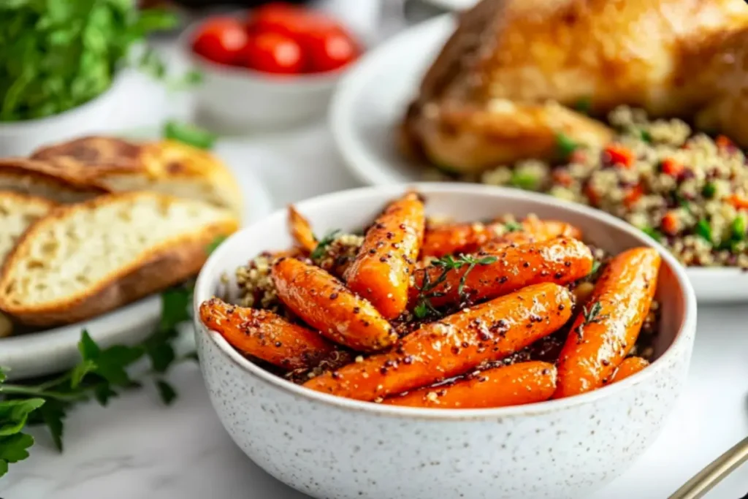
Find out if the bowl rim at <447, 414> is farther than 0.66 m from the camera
no
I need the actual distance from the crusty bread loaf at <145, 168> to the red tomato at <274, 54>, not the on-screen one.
about 0.207 m
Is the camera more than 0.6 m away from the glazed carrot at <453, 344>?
no
